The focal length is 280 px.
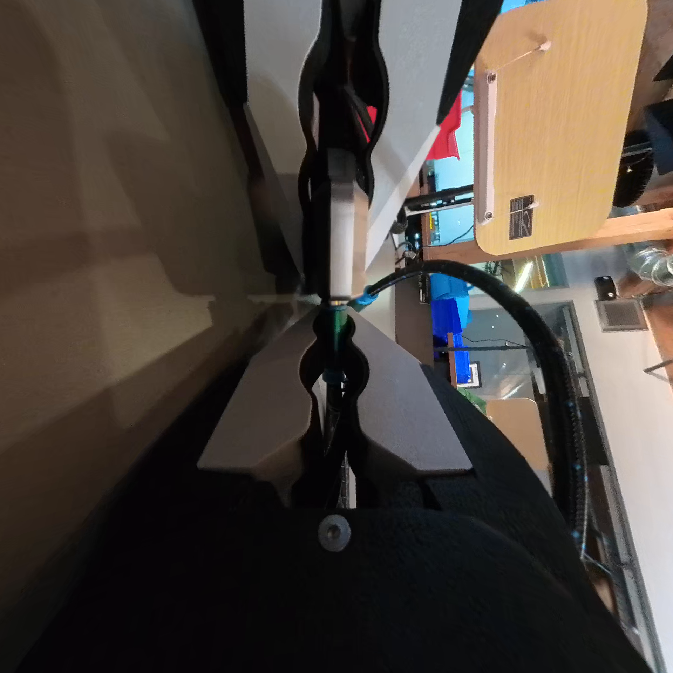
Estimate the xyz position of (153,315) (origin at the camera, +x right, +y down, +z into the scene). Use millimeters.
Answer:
(-48, -5, 74)

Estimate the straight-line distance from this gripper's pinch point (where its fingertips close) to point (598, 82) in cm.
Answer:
61.2

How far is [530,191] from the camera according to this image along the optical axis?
492 mm

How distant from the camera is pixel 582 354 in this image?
10.990 ft

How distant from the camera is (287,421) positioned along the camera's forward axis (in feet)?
0.249

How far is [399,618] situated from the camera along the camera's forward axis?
0.041 m

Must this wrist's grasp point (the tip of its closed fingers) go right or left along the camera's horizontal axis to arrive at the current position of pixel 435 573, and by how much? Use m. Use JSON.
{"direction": "right", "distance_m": 0.016}

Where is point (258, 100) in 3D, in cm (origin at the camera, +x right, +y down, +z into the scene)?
(-2.7, -8.2, 9.8)

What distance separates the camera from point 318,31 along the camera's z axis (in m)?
0.089

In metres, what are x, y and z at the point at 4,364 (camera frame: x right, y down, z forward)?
(-0.057, 0.005, 0.048)

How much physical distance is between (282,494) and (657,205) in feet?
13.960

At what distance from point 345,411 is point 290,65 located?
12.1 cm

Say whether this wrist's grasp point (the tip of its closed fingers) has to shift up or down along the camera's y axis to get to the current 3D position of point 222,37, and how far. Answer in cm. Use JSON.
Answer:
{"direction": "up", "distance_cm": 8.2}

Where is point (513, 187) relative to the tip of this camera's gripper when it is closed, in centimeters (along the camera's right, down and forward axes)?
(30.7, -24.4, 33.6)

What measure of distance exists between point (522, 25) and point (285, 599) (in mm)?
663

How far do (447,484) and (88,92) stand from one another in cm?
11.7

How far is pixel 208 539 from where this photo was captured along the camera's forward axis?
0.049m

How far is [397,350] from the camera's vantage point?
0.339 feet

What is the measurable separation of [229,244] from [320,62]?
71 mm

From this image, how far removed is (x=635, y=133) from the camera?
100.5 cm

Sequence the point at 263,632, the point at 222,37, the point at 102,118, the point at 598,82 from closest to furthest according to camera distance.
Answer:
the point at 263,632
the point at 102,118
the point at 222,37
the point at 598,82

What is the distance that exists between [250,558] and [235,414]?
3.7cm

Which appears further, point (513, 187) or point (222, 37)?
point (513, 187)

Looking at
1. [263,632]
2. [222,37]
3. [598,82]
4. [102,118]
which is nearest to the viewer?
[263,632]

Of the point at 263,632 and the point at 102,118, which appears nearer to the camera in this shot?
the point at 263,632

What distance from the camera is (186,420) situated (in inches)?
3.03

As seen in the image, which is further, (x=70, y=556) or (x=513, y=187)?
(x=513, y=187)
